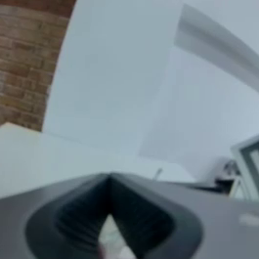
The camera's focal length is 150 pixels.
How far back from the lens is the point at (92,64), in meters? 0.478 m
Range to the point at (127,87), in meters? 0.539 m
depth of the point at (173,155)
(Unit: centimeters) 95.3 cm
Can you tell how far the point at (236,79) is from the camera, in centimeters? 88.8 cm
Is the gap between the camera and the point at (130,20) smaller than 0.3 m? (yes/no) no
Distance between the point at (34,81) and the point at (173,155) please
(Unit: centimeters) 91.4 cm
